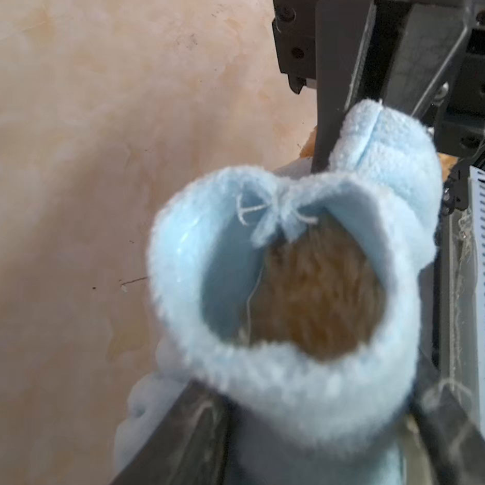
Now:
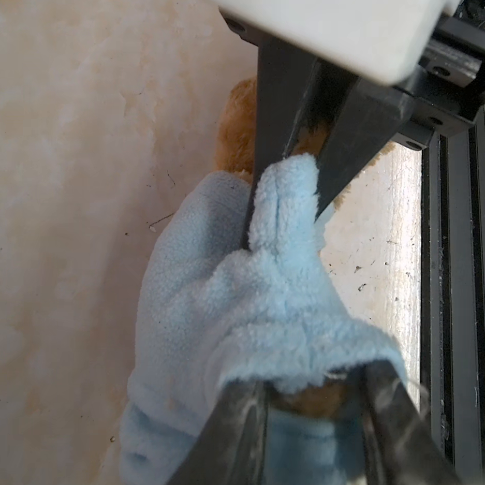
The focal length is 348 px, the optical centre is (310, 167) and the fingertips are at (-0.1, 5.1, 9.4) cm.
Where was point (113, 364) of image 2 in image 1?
[38, 443]
